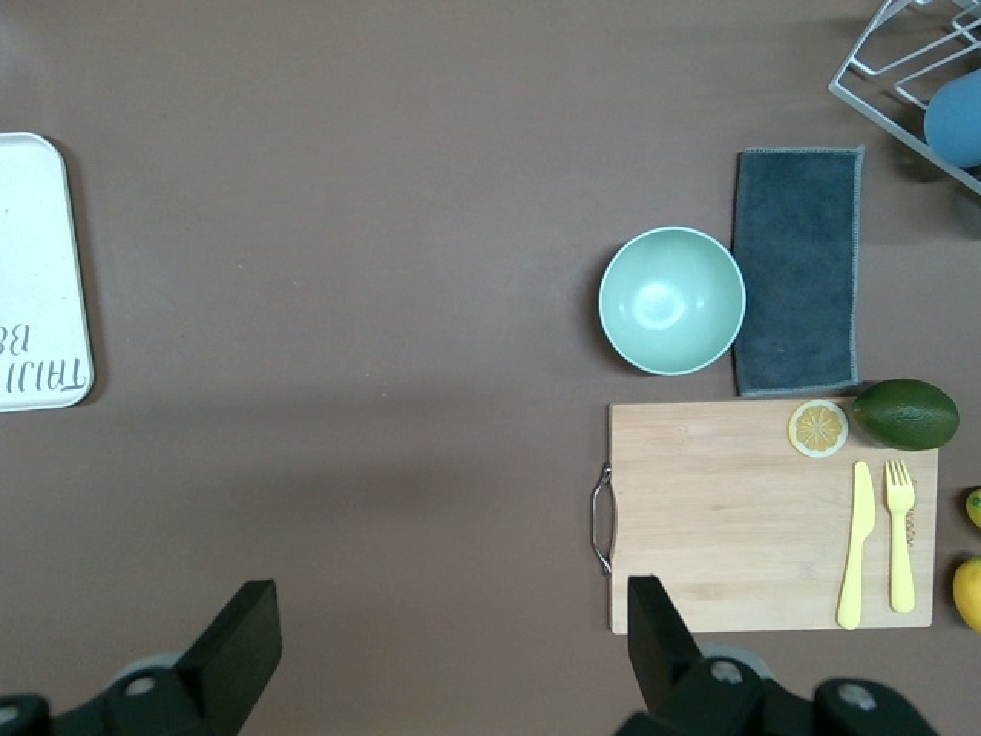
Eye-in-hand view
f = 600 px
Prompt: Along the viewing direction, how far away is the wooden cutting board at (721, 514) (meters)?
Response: 0.592 m

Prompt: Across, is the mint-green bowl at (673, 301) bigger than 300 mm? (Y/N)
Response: N

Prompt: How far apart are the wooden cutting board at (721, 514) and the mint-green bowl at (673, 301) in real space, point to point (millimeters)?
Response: 219 mm

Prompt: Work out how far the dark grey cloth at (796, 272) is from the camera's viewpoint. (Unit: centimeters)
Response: 58.0 cm

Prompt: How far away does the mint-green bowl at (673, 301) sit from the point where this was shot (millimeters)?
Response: 574 mm

